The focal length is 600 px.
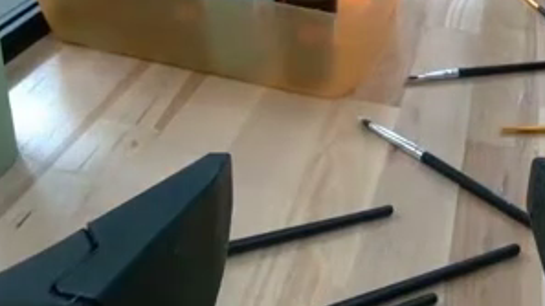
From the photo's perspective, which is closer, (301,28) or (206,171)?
(206,171)

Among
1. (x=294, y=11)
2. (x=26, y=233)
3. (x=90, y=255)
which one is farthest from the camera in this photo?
(x=294, y=11)

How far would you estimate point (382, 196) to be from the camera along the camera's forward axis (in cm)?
32.0

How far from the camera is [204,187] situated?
9.3 cm

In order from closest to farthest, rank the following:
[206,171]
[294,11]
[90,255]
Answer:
[90,255], [206,171], [294,11]

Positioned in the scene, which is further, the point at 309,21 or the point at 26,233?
the point at 309,21

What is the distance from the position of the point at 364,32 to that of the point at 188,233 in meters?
0.30

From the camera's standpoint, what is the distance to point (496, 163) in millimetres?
335

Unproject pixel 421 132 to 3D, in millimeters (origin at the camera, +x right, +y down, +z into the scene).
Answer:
(92, -12, 360)

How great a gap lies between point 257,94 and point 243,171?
7.5 cm

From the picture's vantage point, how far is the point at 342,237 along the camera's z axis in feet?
0.98

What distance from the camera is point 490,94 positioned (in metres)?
0.39

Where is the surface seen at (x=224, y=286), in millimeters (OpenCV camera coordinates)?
(-21, 60, 281)

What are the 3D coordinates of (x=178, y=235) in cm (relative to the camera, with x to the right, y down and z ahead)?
(-1.2, 1.1, 8.2)

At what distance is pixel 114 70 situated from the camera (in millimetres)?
421

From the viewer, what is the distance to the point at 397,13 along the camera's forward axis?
47.9cm

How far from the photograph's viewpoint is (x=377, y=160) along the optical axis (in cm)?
34.2

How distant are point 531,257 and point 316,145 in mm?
134

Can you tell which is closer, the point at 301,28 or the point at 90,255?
the point at 90,255

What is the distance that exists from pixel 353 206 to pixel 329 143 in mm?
52

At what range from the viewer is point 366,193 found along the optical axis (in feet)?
1.06

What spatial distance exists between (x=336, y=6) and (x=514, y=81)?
138 mm

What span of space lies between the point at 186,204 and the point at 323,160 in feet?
0.86
